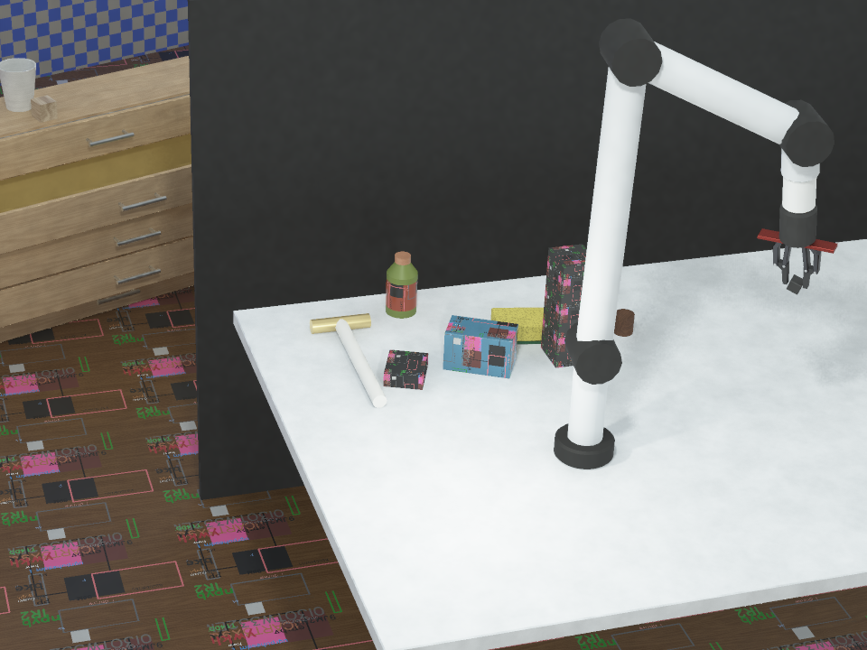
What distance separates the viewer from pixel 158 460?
4.289m

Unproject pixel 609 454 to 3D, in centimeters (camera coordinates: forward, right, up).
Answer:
(317.8, 29.0, -21.4)

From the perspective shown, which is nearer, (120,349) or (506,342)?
(506,342)

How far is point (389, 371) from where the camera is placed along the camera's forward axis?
132.51 inches

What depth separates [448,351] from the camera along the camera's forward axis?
3.414m

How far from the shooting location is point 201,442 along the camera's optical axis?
4092 mm

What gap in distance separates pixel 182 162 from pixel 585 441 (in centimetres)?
200.3

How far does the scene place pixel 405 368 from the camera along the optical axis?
3376mm

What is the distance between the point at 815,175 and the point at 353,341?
0.919 metres

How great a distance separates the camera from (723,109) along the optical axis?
9.484ft

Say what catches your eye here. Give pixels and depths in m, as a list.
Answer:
- box (480, 347): 3.396 m

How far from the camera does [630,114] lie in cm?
288.3

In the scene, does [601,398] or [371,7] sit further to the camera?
[371,7]

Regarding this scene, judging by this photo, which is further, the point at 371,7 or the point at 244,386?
the point at 244,386

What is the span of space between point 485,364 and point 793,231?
2.130 feet

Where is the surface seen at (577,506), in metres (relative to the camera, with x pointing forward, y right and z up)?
(3.083, 0.231, -0.290)

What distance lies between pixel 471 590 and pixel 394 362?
62.5 centimetres

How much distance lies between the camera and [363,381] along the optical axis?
132.18 inches
